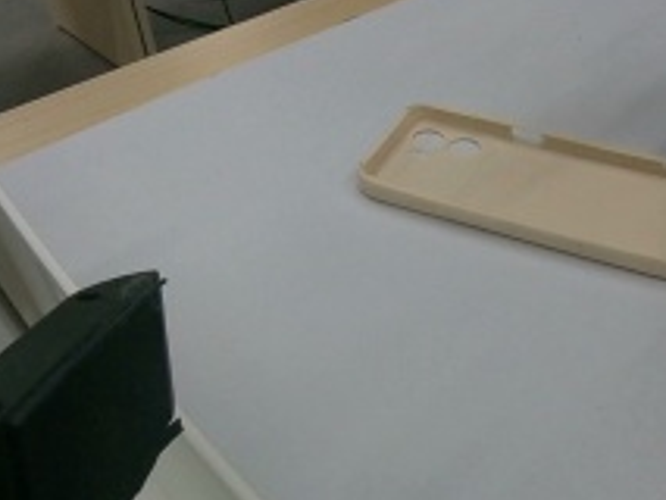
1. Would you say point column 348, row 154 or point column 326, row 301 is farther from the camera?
point column 348, row 154
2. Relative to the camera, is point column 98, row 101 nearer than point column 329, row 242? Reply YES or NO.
NO.
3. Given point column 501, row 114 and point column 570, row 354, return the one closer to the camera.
point column 570, row 354
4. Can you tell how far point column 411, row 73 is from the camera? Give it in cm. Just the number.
44.1
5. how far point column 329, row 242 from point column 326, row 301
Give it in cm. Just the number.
3.9
